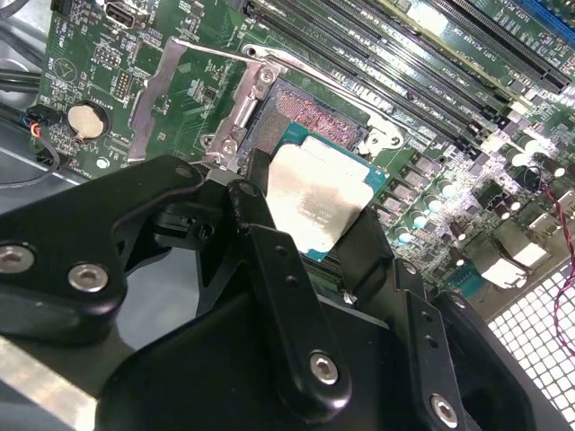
the spot at (56, 189) observed depth: 213 millimeters.
spatial distance the spot at (497, 385) to the spot at (150, 374): 85 millimeters.
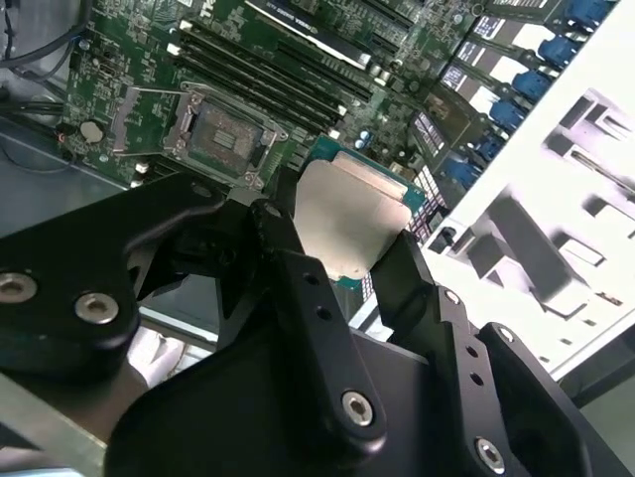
the spot at (27, 216) observed depth: 309 millimeters.
spatial distance the spot at (452, 252) to the spot at (254, 117): 263 millimeters.
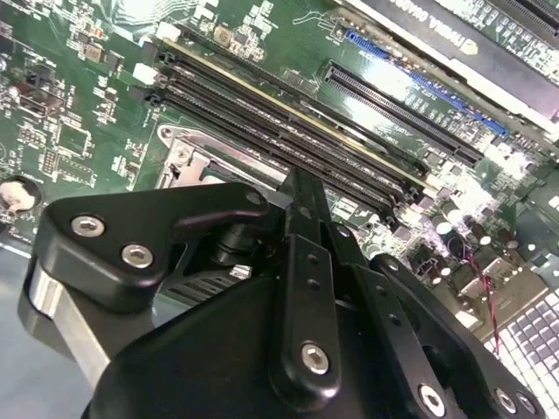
the spot at (468, 306) observed depth: 207 millimeters.
spatial distance the spot at (383, 175) to the spot at (397, 195): 15 millimeters.
